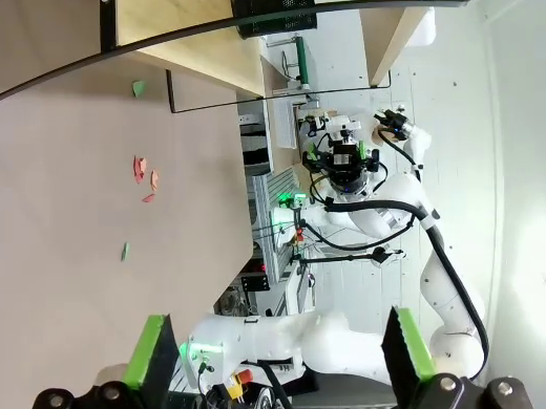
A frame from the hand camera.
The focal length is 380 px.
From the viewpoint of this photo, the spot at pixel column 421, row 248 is 363.2 cm away.
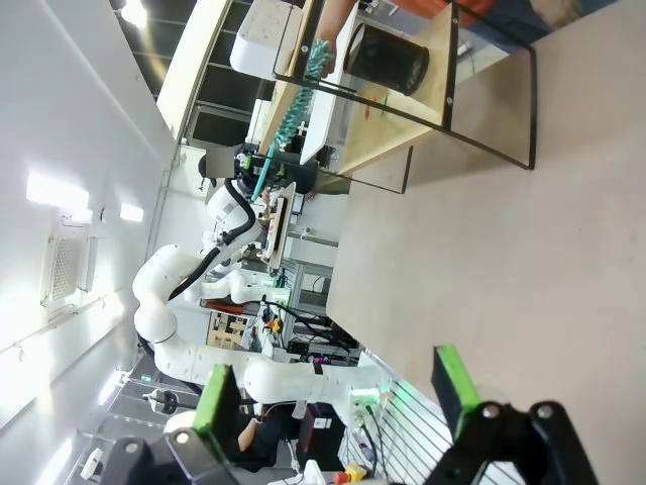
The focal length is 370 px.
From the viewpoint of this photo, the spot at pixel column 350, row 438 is 106.5 cm away.
